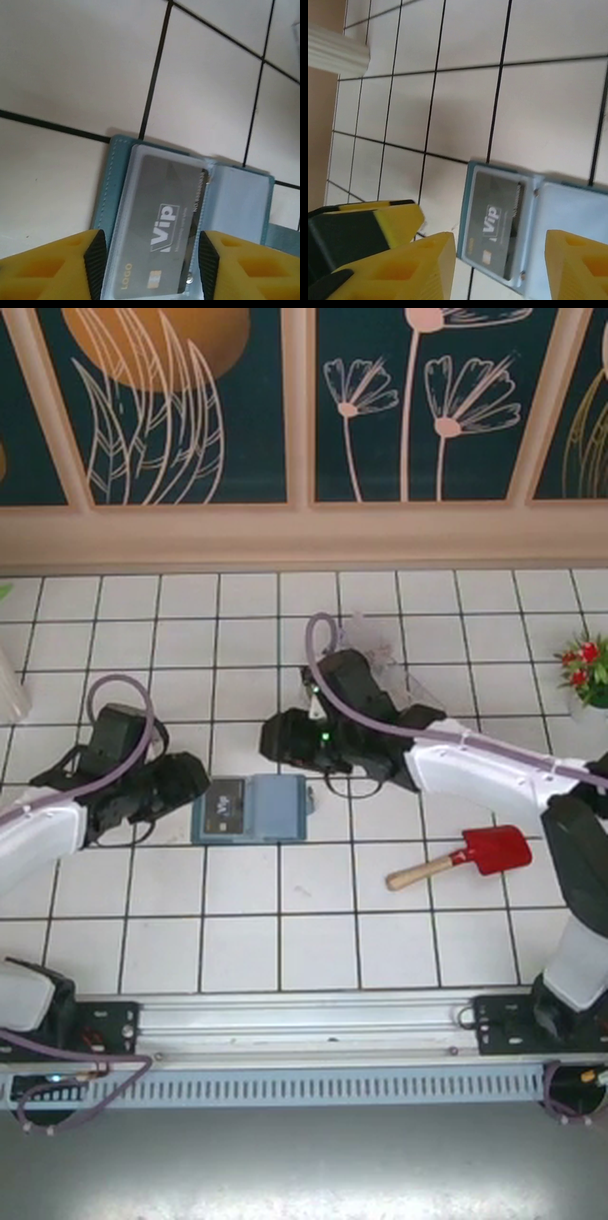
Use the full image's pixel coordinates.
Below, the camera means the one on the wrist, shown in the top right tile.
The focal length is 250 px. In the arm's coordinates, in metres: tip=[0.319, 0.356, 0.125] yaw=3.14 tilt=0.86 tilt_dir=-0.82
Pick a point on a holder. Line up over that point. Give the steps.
Holder: pixel (582, 213)
Where the gripper would land: (590, 213)
Offset right in the image ~ -0.005 m
Offset up in the image ~ -0.001 m
Image right, in the arm's axes = (cos(yaw), sin(yaw)) = (cos(3.14), sin(3.14)) = (-1.000, 0.002)
Image up, in the arm's axes = (-sin(yaw), cos(yaw)) = (-0.002, -1.000)
Move = offset right * image right + offset up * image up = -0.005 * (-1.000, 0.002) + (-0.001) * (-0.002, -1.000) = (0.005, 0.001) m
Goal = tip + move = (0.319, 0.356) + (0.005, 0.001) = (0.324, 0.357) m
Distance to move = sqrt(0.005**2 + 0.001**2) = 0.005 m
Lined up to begin with (within 0.02 m)? 0.005 < 0.02, so yes
